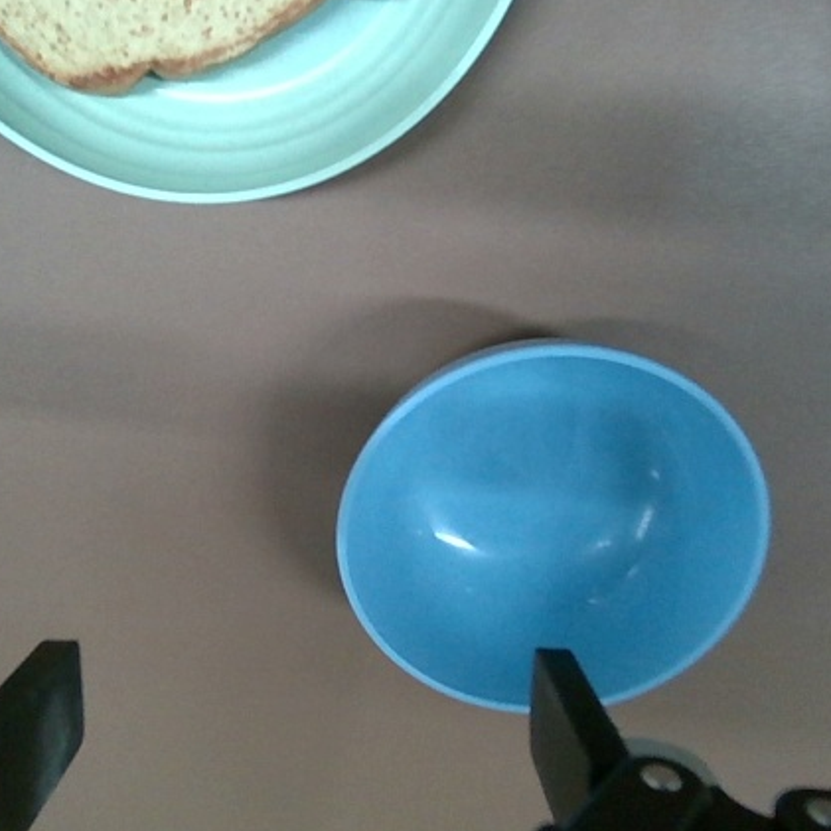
Compared with the fingertips, the blue bowl located at <557, 494> sits off to the side by 0.086 metres to the right.
Looking through the camera, the blue bowl located at <557, 494> is about 0.288 metres away.
On the wrist cam picture, the blue bowl located at <557, 494> is away from where the fingers aim, vertically, by 0.015 metres up.
